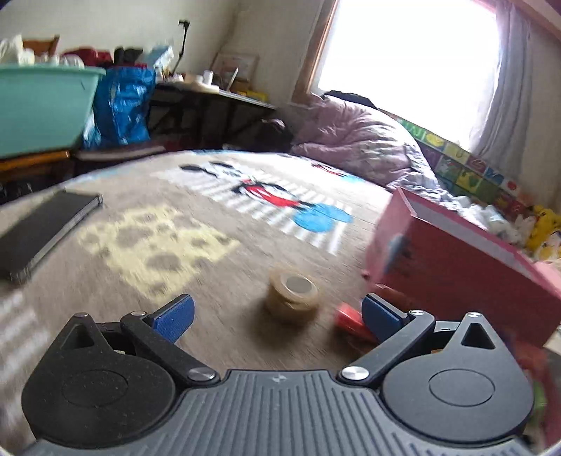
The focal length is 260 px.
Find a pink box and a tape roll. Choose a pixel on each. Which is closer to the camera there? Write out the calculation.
Pink box: at (425, 252), depth ≈ 21.2 cm
Tape roll: at (293, 298), depth ≈ 19.2 cm
Depths: 19.2 < 21.2
Closer to the camera: tape roll
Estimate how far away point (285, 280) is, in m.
0.211
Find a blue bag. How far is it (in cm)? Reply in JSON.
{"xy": [121, 100], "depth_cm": 80.1}
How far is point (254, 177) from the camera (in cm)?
57.4
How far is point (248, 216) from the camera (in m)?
0.369
